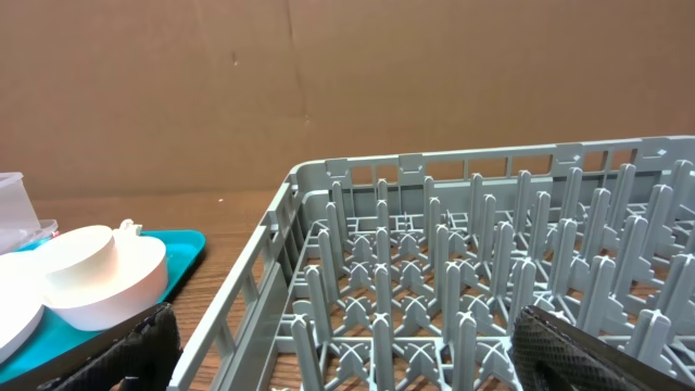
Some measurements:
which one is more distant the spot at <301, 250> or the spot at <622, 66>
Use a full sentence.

Measured from the camera, the farther of the spot at <301, 250> and the spot at <622, 66> is the spot at <622, 66>.

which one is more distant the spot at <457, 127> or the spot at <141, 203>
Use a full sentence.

Measured from the camera, the farther of the spot at <457, 127> and the spot at <141, 203> is the spot at <141, 203>.

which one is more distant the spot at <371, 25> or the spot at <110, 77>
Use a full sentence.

Measured from the camera, the farther of the spot at <371, 25> and the spot at <110, 77> is the spot at <110, 77>.

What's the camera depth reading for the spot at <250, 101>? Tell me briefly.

The depth of the spot at <250, 101> is 59.2 cm.

